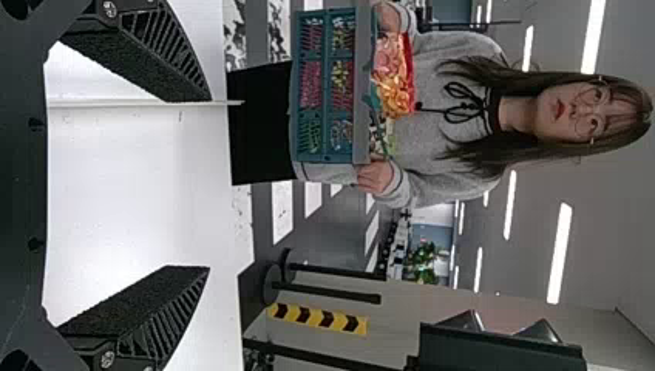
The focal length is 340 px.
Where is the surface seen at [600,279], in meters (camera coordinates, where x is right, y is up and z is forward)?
(2.413, -0.843, 2.939)

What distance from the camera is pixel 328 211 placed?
423.5cm

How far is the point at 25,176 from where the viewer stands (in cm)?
12.8

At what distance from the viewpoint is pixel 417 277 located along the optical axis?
34.510 feet

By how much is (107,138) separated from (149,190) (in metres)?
0.100

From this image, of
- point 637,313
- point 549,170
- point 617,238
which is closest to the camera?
point 637,313

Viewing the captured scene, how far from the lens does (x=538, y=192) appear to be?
4.628 metres

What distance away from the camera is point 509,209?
5985mm

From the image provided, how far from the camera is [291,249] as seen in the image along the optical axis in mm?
3123

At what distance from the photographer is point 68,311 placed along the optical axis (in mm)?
394

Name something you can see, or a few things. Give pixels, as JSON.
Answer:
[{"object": "crate", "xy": [325, 85]}, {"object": "red-orange snack bag", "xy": [394, 76]}]

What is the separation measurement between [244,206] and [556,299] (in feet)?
12.064

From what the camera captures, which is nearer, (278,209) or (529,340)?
(529,340)

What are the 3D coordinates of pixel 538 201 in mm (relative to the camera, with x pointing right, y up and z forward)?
(2913, -246, 4602)

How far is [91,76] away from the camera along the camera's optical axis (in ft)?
1.345

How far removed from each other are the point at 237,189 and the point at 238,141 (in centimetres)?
127.3

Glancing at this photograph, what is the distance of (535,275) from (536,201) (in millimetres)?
1025

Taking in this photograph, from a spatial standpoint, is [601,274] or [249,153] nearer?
[249,153]
